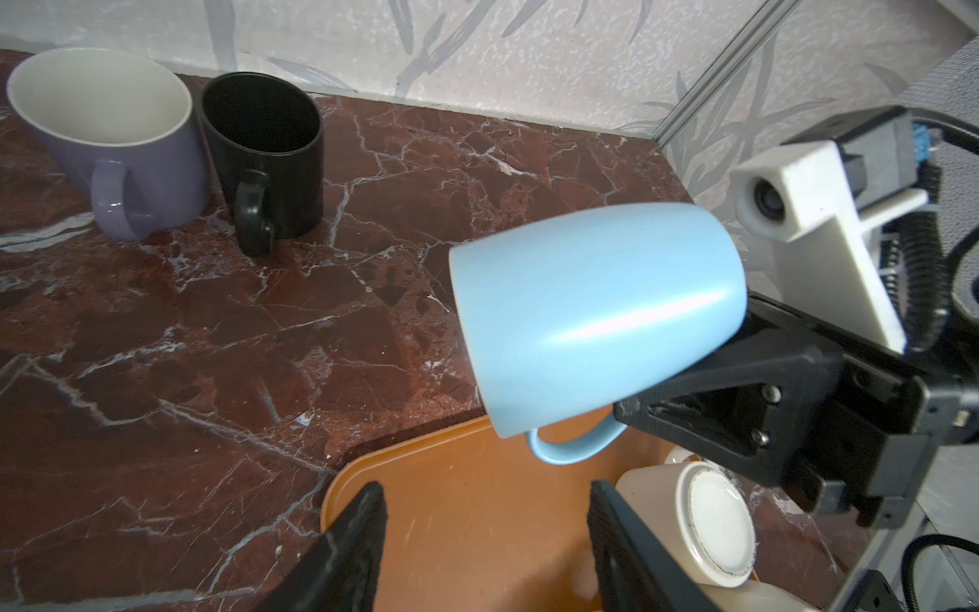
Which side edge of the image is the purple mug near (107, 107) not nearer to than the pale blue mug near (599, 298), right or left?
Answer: Right
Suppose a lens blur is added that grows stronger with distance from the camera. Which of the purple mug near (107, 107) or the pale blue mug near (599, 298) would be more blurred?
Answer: The purple mug
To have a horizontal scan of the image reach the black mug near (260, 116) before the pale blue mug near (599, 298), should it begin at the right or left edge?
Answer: Left
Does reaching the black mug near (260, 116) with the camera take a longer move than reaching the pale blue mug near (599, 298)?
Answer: Yes
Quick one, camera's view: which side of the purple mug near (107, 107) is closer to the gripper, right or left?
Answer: Right
